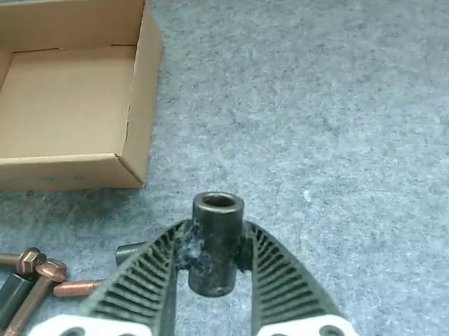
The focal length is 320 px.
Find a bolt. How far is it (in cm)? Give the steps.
Position in the image: (25, 262)
Endpoints: (7, 265), (46, 257)
Apparent size = sqrt((46 - 7)**2 + (265 - 257)**2) = 40 px
True size ~ 2.8 cm
Distance = focal length * true size / apparent size = 320 * 2.8 / 40 = 22.4 cm
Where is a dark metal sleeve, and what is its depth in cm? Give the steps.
Position in the image: (214, 227)
Endpoints: (205, 295), (218, 192)
Apparent size = sqrt((218 - 205)**2 + (295 - 192)**2) = 104 px
True size ~ 3.8 cm
Distance = focal length * true size / apparent size = 320 * 3.8 / 104 = 11.7 cm
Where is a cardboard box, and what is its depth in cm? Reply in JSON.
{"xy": [80, 59], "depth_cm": 30.0}
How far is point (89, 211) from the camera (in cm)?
24.2
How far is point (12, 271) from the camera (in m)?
0.228
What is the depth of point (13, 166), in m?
0.206
